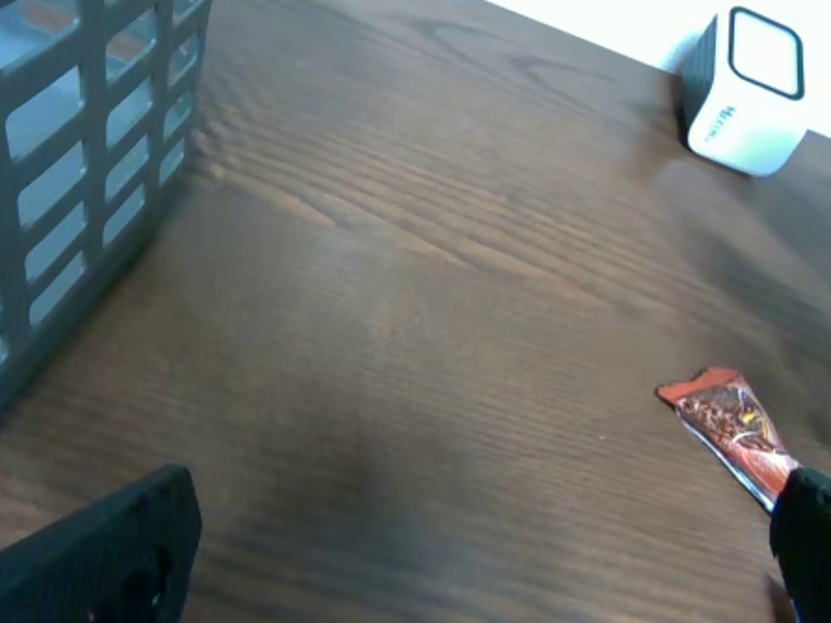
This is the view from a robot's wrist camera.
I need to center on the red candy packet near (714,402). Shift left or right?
right
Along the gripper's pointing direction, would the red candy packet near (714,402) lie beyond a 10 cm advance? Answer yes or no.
yes
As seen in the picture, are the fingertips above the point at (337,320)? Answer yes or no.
no
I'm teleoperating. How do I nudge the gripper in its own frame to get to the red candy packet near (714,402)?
right: 12.4 cm, down: 12.3 cm, forward: 19.1 cm
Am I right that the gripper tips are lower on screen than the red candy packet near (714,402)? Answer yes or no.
yes
